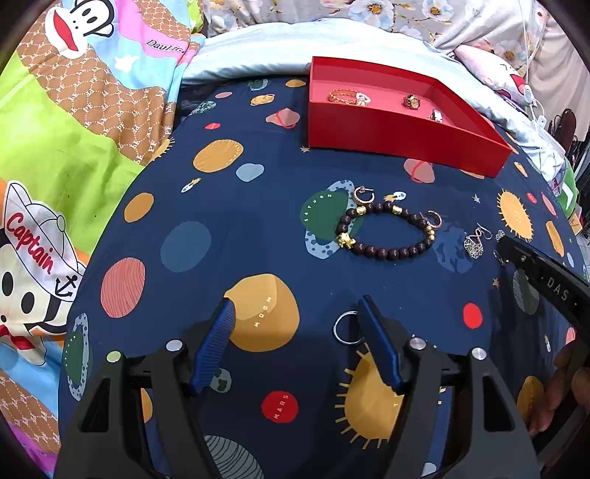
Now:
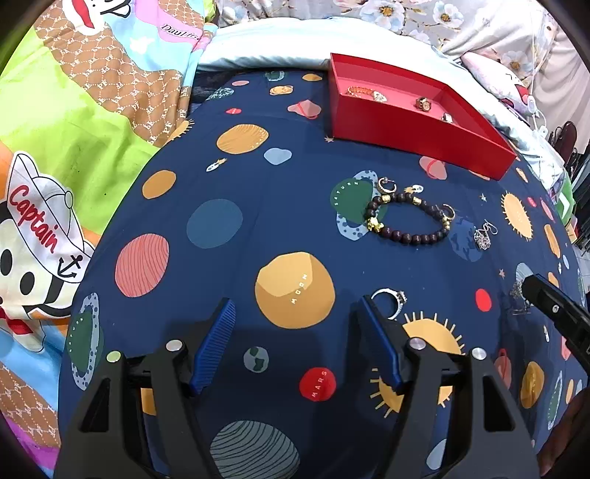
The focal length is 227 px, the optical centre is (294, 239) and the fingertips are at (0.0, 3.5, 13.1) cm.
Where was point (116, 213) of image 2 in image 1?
[102, 238]
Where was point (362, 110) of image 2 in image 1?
[340, 116]
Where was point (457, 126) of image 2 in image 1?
[445, 124]
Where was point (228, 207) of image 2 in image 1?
[198, 229]
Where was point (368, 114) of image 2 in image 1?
[346, 119]
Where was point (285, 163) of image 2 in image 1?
[257, 179]
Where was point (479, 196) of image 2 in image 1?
[472, 197]
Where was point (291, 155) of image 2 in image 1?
[263, 170]
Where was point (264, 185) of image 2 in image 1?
[234, 204]
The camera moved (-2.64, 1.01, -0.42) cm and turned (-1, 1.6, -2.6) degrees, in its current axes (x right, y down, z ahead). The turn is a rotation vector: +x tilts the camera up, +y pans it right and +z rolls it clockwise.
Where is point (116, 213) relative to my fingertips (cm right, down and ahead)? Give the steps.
Match in image 1: (102, 238)
Lens distortion: too large to triangulate
Depth by eye ≈ 15.3 cm
Right of the camera ≈ -15.6 cm
Down from the camera ≈ -2.3 cm
Offset = (right, down, depth) - fingertips = (-15.6, -2.3, 15.3) - (0.0, 3.5, 13.1) = (-15.6, -5.8, 2.2) cm
Between the fingers? no
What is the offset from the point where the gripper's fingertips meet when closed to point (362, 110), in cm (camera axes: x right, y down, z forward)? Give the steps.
Match in image 1: (340, 116)
Lens distortion: too large to triangulate
Depth by eye ≈ 17.7 cm
Right of the camera ≈ 6.2 cm
Down from the camera ≈ -11.8 cm
Offset = (right, down, depth) - fingertips = (6.2, -11.8, 17.7) - (0.0, 3.5, 13.1) = (6.2, -15.3, 4.6) cm
Between the fingers? no
